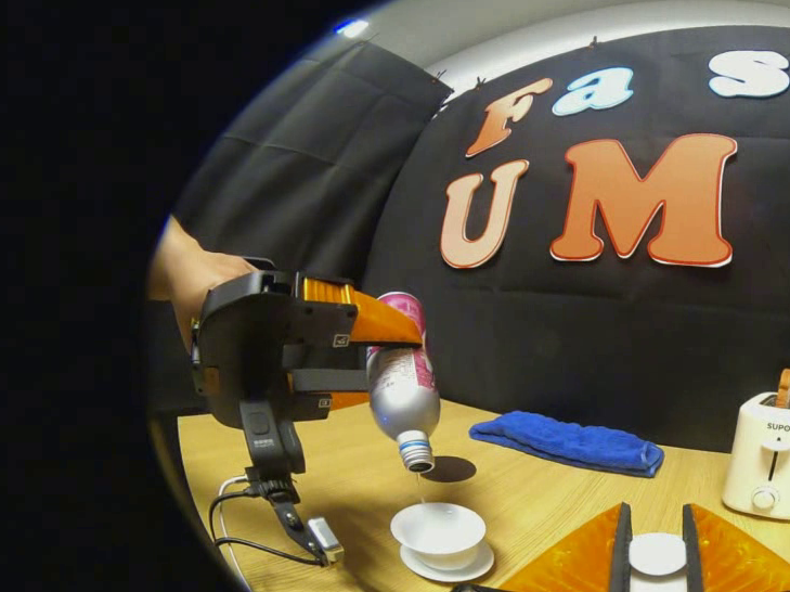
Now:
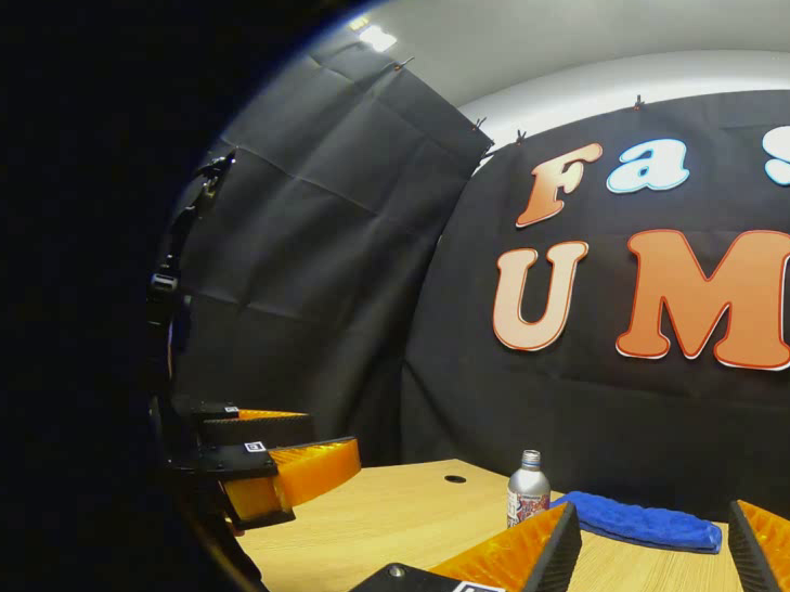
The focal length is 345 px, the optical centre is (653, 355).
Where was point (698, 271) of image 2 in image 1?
[633, 173]
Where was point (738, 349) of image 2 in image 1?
[673, 246]
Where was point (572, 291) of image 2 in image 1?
[512, 205]
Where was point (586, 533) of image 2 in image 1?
[512, 452]
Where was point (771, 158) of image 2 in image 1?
[715, 76]
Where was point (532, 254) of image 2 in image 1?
[478, 177]
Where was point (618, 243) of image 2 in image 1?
[557, 157]
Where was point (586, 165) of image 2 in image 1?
[536, 96]
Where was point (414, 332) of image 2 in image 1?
[370, 270]
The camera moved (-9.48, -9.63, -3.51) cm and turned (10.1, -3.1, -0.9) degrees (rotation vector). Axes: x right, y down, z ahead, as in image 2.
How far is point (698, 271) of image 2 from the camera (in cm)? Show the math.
Match in image 1: (633, 173)
Lens distortion: too large to triangulate
Depth by eye ≈ 71.0 cm
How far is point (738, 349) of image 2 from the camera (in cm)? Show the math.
Match in image 1: (673, 246)
Lens distortion: too large to triangulate
Depth by eye ≈ 66.0 cm
